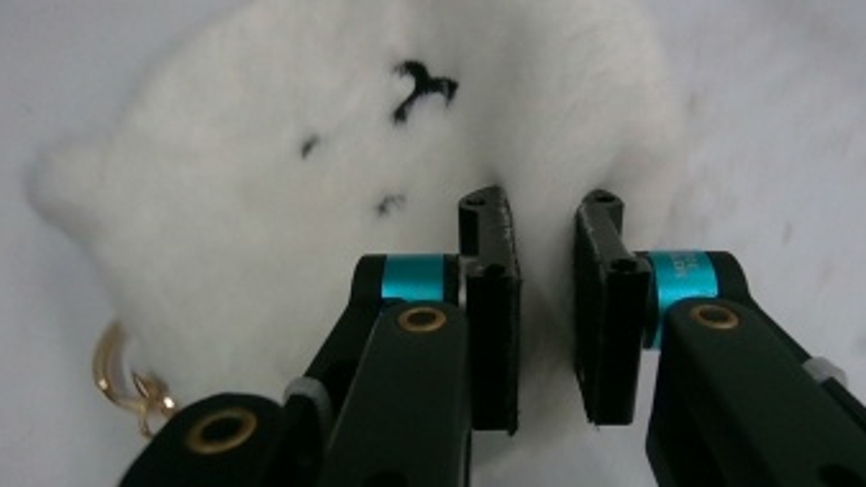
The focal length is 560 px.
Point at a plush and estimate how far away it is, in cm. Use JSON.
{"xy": [406, 80], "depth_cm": 16.1}
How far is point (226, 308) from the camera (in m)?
0.128
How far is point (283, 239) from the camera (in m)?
0.140
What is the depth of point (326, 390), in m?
0.074
